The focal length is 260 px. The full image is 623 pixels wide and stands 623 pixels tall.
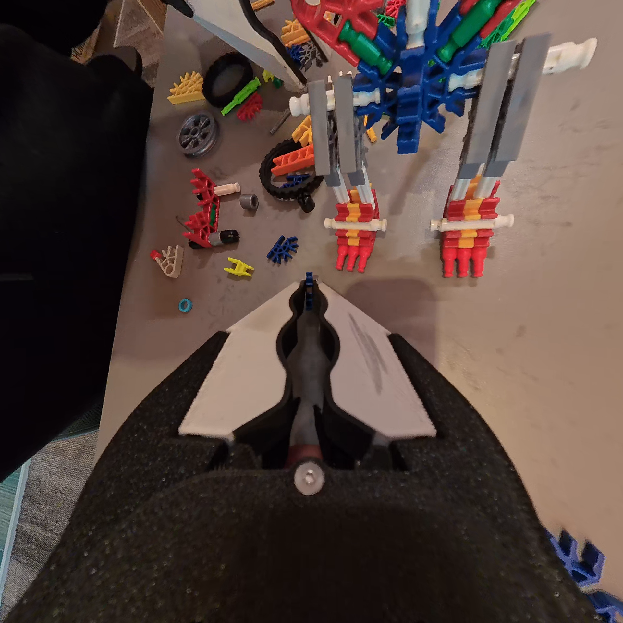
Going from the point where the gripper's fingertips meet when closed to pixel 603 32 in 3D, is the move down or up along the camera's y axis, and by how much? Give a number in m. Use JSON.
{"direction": "up", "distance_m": 0.123}

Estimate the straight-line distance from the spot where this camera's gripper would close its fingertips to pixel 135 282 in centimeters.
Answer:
15.2

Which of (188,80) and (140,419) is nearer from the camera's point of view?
(140,419)

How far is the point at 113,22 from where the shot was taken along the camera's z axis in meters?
1.82

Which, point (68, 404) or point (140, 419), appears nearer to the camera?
point (140, 419)

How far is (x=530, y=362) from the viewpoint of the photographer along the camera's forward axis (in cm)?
11.6

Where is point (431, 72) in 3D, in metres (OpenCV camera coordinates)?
(0.036, -0.072, 0.079)

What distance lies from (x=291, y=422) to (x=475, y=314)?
0.11 m

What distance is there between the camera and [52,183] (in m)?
0.16

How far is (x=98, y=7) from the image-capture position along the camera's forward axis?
0.24 meters

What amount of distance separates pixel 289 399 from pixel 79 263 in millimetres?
196

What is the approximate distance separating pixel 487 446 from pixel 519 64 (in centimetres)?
10.0

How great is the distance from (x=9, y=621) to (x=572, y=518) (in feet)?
0.54

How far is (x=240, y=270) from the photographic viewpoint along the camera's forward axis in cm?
17.2

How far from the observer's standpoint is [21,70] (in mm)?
165

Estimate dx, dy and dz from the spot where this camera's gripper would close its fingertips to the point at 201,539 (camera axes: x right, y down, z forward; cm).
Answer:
(-1.9, 5.3, -10.9)

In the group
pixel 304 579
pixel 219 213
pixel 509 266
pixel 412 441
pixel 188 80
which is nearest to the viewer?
pixel 304 579

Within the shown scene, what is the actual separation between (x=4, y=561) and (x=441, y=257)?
2188 mm

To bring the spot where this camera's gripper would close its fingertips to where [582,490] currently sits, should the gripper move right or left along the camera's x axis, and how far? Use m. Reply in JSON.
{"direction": "right", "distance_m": 0.106}

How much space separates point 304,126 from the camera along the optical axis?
166 millimetres

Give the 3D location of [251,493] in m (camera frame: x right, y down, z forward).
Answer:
(-0.011, 0.034, 0.049)

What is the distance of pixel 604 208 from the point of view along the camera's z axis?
11.7cm

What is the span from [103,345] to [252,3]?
0.30 m

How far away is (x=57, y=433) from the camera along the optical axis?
20.6cm

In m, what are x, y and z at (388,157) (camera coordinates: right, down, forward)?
(0.046, -0.092, 0.156)

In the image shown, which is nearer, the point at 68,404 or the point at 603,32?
the point at 603,32

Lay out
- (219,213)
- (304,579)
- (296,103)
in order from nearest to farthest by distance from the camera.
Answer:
(304,579) → (296,103) → (219,213)
